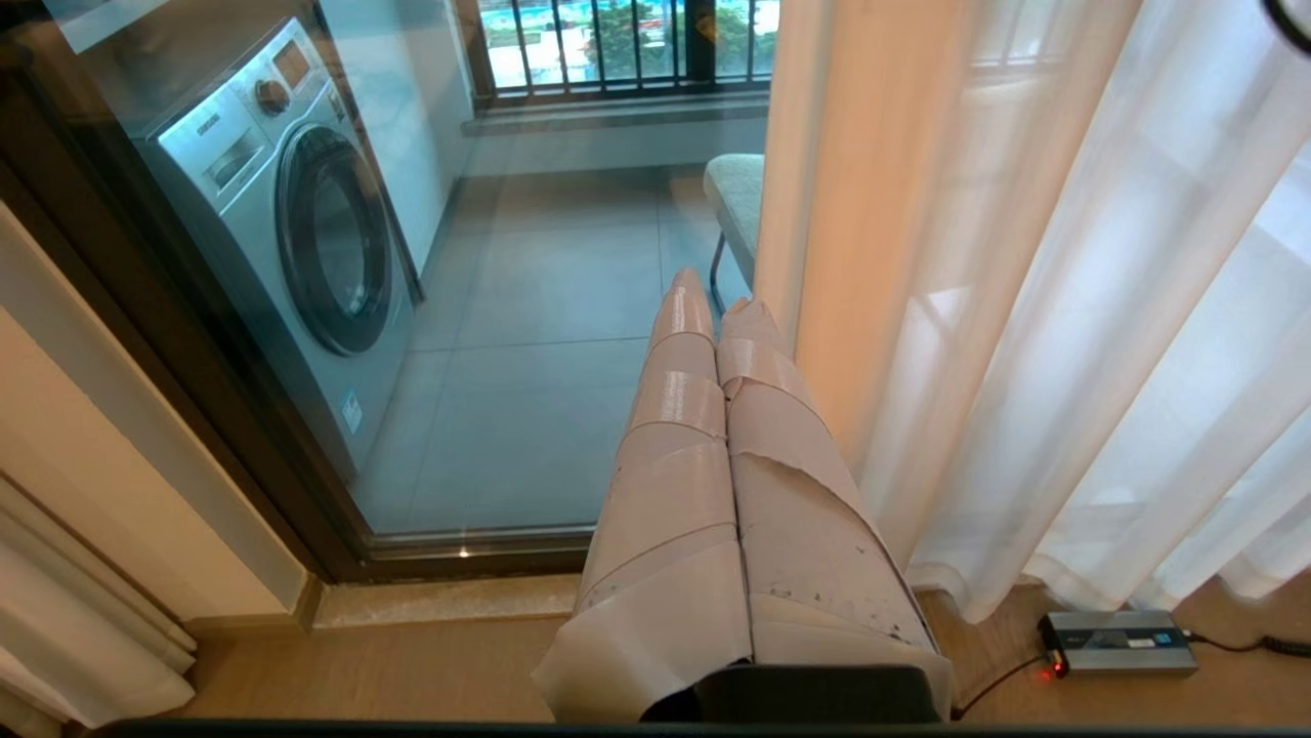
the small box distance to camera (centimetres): 116.7
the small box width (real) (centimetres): 10.3
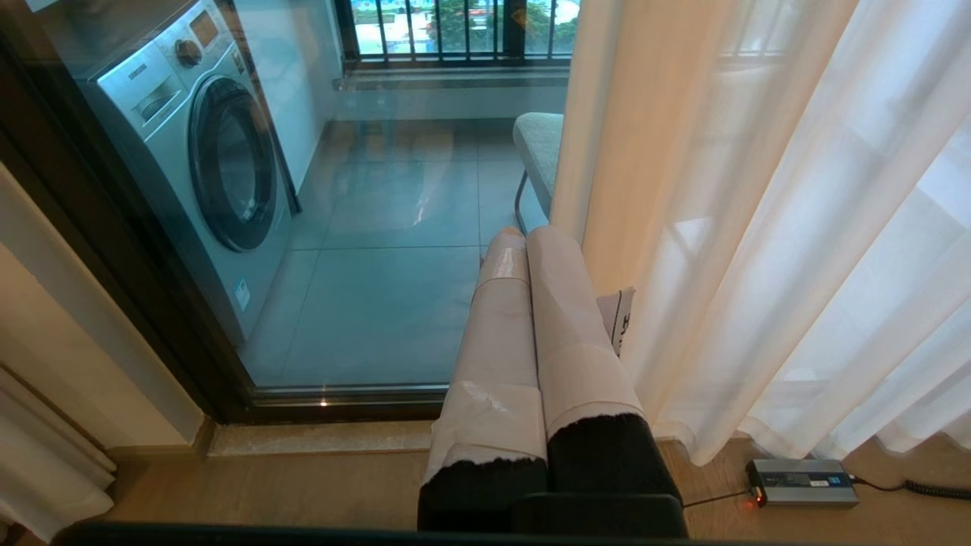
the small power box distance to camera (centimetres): 118.5
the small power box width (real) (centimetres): 10.5
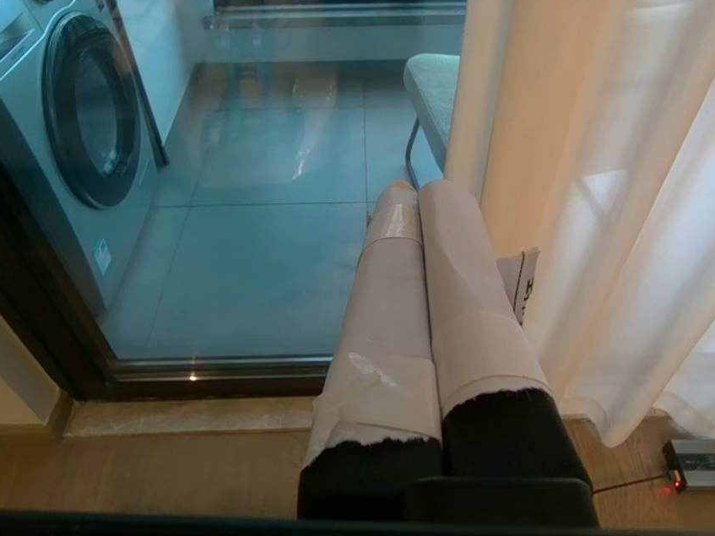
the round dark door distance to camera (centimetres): 79.9
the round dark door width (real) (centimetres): 13.9
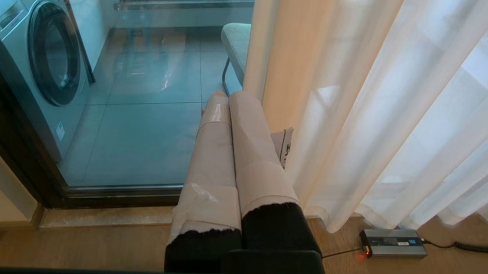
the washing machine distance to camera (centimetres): 79.1
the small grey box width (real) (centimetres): 10.5
